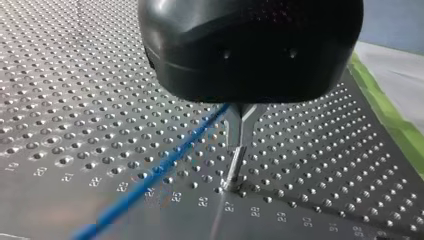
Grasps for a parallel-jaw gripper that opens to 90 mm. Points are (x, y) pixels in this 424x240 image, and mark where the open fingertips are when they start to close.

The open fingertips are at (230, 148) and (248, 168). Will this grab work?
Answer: No

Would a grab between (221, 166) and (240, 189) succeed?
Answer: Yes

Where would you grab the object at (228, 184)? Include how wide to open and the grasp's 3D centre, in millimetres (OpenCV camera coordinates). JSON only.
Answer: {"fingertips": [[226, 164], [244, 188]], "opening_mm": 28, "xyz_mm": [16, 37, 242]}

